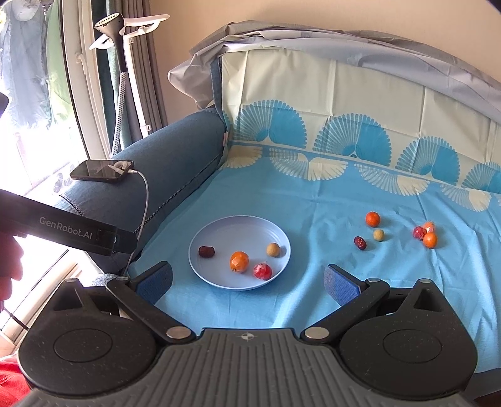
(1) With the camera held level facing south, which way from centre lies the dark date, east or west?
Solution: west
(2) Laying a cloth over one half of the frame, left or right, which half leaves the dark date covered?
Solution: right
